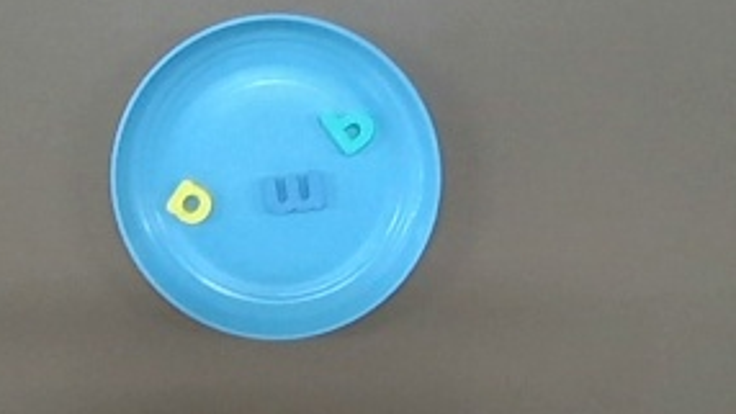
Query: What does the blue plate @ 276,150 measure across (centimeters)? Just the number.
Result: 19.7
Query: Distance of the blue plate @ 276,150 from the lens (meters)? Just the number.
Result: 0.618
